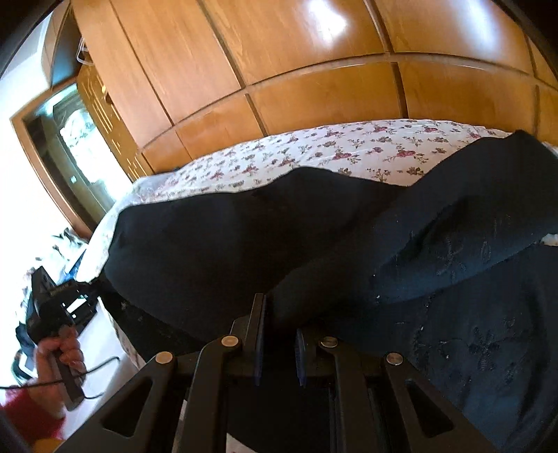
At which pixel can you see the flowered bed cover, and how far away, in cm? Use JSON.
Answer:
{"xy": [314, 153], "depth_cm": 34.6}

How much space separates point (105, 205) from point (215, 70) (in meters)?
3.740

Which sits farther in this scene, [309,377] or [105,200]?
[105,200]

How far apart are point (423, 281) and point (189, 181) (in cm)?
55.1

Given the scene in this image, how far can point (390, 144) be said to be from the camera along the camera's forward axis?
27.8cm

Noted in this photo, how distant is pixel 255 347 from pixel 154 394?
4.3cm

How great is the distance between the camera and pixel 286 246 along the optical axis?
7.58 inches

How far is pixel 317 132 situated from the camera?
1.387ft

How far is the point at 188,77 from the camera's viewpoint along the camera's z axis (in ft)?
1.611

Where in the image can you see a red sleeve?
(31, 418)

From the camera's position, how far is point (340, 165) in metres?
0.287

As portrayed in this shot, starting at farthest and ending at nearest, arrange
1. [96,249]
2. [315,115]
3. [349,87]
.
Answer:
1. [96,249]
2. [315,115]
3. [349,87]

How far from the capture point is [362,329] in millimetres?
122

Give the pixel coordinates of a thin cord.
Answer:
(101, 366)

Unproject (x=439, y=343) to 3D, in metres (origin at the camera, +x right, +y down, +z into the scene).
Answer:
(0.101, 0.063, 0.092)

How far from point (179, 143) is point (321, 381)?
0.918m

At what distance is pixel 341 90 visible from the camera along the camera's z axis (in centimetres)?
38.6

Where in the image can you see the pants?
[314, 237]

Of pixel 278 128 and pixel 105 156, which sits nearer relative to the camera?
pixel 278 128

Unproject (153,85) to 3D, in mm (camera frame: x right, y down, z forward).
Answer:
(-469, -594, 544)

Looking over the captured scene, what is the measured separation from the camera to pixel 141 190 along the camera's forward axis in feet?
2.359
